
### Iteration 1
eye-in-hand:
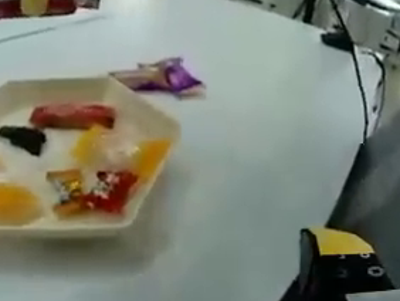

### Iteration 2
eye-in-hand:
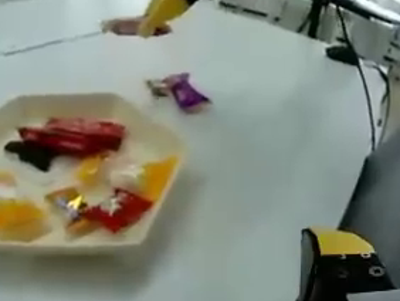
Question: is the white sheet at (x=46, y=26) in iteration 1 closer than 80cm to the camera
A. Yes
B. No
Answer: A

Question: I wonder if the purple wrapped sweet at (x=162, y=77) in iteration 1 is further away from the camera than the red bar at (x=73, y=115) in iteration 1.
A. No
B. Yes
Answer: B

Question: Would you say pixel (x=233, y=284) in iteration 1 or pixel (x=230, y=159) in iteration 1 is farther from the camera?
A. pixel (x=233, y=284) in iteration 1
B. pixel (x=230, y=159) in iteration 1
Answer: B

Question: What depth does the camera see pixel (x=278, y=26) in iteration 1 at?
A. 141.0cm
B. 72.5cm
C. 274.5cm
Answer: B

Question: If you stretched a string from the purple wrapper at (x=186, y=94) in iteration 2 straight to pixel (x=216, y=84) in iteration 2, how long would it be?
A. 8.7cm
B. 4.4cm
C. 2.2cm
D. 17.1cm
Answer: A

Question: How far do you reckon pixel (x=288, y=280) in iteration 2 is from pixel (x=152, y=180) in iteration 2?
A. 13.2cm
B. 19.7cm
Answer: A

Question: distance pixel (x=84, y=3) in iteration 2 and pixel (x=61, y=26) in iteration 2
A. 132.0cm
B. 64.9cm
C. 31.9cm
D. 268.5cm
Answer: C

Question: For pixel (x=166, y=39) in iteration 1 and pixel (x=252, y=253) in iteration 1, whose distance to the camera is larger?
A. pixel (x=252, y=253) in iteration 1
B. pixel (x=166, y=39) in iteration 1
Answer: B

